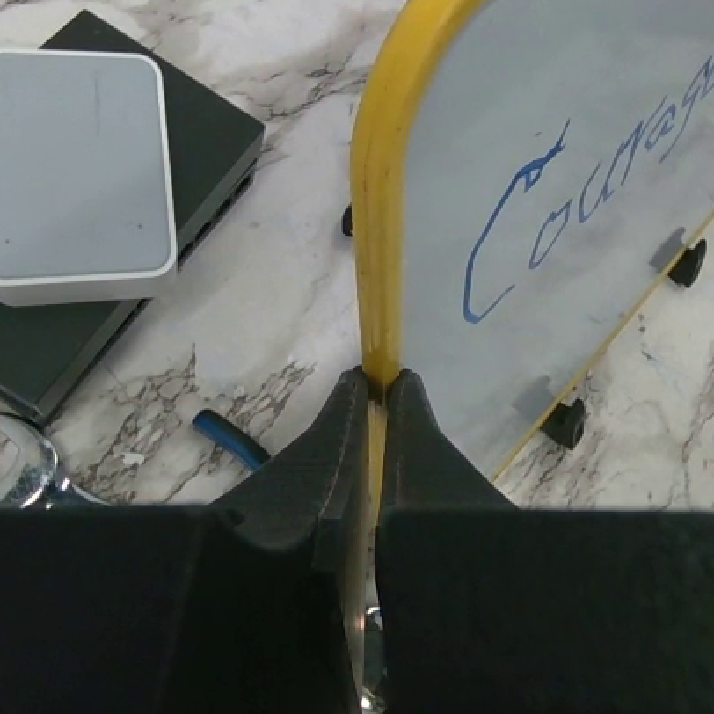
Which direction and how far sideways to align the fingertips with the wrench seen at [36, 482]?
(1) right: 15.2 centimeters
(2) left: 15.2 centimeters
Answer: 2
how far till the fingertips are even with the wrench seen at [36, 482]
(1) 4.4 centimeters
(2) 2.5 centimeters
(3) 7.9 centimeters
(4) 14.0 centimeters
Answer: 1
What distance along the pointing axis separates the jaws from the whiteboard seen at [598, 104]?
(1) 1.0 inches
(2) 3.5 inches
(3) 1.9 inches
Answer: 3
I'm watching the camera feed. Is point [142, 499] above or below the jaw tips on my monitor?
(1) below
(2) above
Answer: 1
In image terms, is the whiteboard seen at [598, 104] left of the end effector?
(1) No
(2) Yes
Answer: 1
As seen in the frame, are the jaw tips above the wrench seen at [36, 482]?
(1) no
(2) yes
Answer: 2
